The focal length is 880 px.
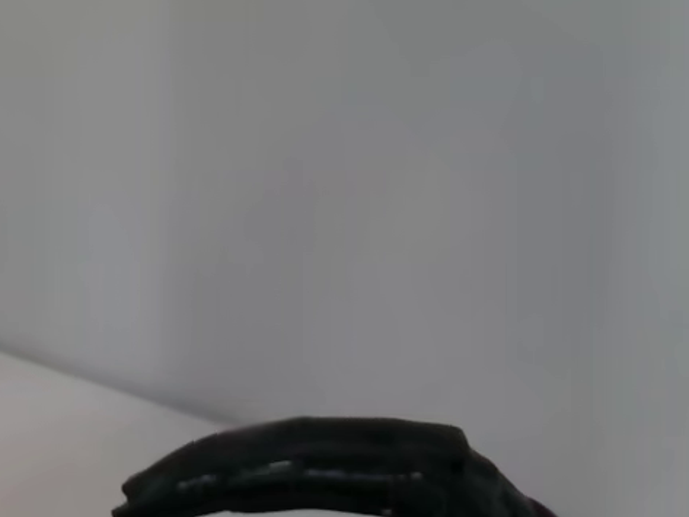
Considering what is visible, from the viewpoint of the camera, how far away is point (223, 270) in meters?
0.526

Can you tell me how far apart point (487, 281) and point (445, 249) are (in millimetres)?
27

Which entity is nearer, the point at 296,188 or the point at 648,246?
the point at 648,246

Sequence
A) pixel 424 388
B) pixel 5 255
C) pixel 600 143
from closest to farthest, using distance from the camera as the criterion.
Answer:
1. pixel 600 143
2. pixel 424 388
3. pixel 5 255

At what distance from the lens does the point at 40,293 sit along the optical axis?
0.622m

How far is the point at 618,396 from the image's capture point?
0.418m

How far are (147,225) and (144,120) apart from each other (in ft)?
0.214

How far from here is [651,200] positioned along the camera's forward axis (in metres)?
0.385

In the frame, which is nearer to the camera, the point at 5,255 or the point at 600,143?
the point at 600,143

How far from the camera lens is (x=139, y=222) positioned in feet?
1.815

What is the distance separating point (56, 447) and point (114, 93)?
0.211m

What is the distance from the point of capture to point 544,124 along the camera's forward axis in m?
0.400

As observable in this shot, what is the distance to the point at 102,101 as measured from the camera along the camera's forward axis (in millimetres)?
544

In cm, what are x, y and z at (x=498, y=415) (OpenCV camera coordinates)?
(7.9, 8.1, 45.4)

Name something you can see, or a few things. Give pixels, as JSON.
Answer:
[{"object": "handle", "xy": [327, 481]}]

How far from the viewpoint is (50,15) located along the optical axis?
0.549m

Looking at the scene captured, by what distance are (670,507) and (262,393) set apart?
0.775 feet

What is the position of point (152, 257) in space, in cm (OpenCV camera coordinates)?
(-12.0, -0.1, 55.5)
